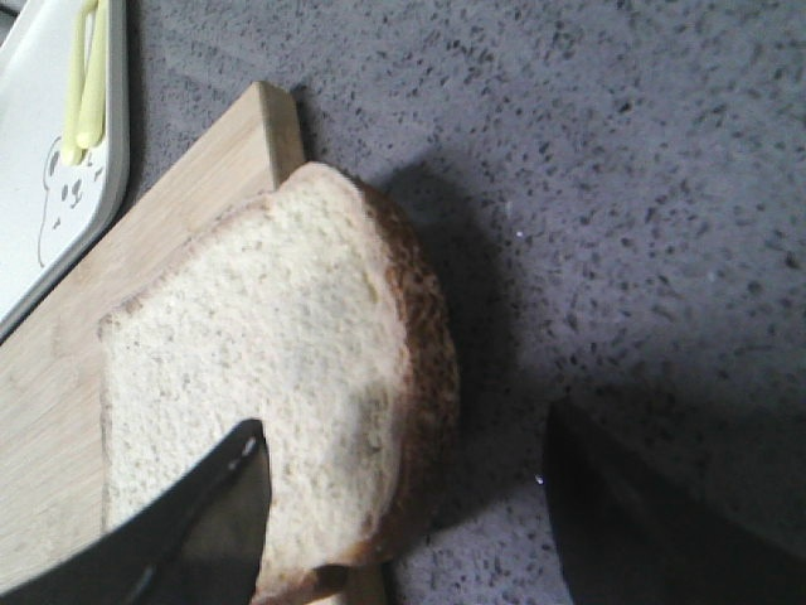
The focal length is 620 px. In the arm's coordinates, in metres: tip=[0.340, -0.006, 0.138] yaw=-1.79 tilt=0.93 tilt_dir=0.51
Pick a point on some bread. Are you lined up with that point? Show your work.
Bread: at (297, 318)
Where the gripper would land, going straight down: (520, 458)
Error right in the image ≈ -0.039 m
Error up in the image ≈ 0.034 m
Image right, in the arm's axes = (cos(yaw), sin(yaw)) = (cos(-1.79), sin(-1.79)) = (-0.217, -0.976)
Image up, in the arm's axes = (-sin(yaw), cos(yaw)) = (0.976, -0.217)
Move = error right * image right + error up * image up = -0.039 * (-0.217, -0.976) + 0.034 * (0.976, -0.217) = (0.042, 0.031) m
New position = tip + move = (0.340, -0.006) + (0.042, 0.031) = (0.382, 0.025) m
Distance to move = sqrt(0.042^2 + 0.031^2) = 0.052 m
Lined up (within 0.02 m)? 0.052 >= 0.02, so no
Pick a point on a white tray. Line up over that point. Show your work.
White tray: at (57, 207)
Where the gripper would land, going straight down: (520, 458)
Error right in the image ≈ -0.308 m
Error up in the image ≈ 0.156 m
Image right, in the arm's axes = (cos(yaw), sin(yaw)) = (cos(-1.79), sin(-1.79)) = (-0.217, -0.976)
Image up, in the arm's axes = (-sin(yaw), cos(yaw)) = (0.976, -0.217)
Move = error right * image right + error up * image up = -0.308 * (-0.217, -0.976) + 0.156 * (0.976, -0.217) = (0.219, 0.267) m
New position = tip + move = (0.340, -0.006) + (0.219, 0.267) = (0.559, 0.261) m
Distance to move = sqrt(0.219^2 + 0.267^2) = 0.345 m
Lined up before the move (within 0.02 m)? 0.345 >= 0.02, so no
